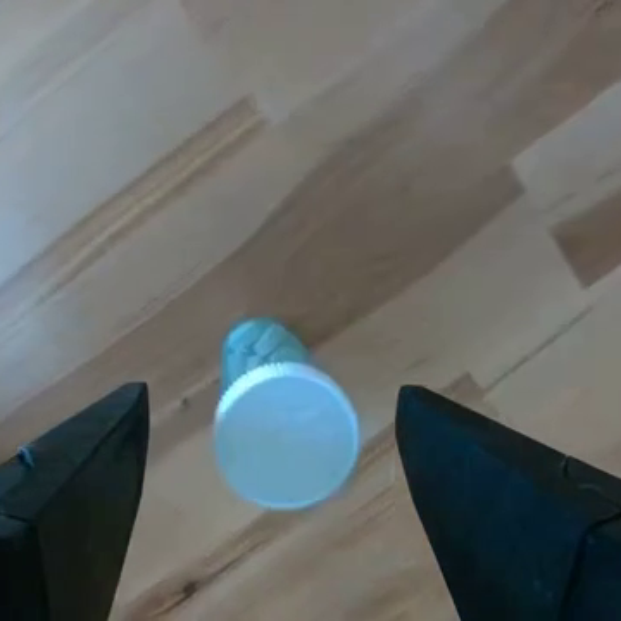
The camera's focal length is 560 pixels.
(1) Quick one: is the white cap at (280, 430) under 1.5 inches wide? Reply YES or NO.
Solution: YES.
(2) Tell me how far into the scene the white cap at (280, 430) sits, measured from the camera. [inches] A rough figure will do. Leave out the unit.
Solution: 4
